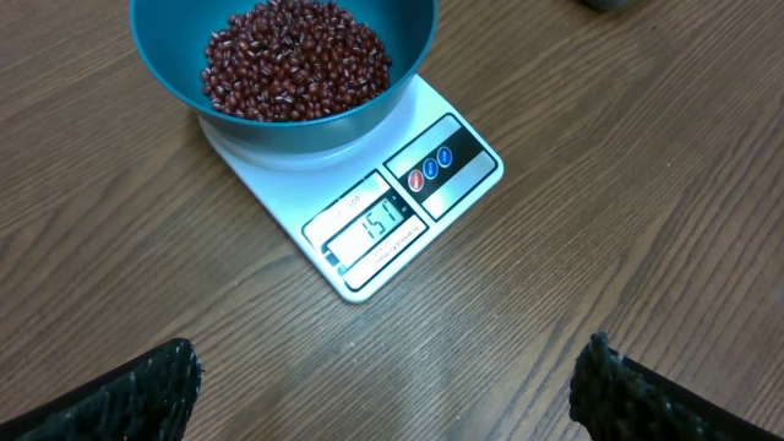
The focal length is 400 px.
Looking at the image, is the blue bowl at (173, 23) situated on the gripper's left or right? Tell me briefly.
Left.
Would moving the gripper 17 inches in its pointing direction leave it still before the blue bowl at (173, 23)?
No.
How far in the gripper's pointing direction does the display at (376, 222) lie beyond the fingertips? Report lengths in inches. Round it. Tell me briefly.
Looks like 7 inches.
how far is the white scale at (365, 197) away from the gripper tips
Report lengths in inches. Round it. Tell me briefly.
Roughly 7 inches.
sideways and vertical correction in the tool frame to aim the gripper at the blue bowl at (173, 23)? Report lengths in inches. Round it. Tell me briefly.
Go 5 inches left and 3 inches up.
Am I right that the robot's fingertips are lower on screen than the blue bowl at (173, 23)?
Yes.
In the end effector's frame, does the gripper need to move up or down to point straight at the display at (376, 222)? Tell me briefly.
Move down.
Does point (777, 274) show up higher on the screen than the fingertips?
Yes.
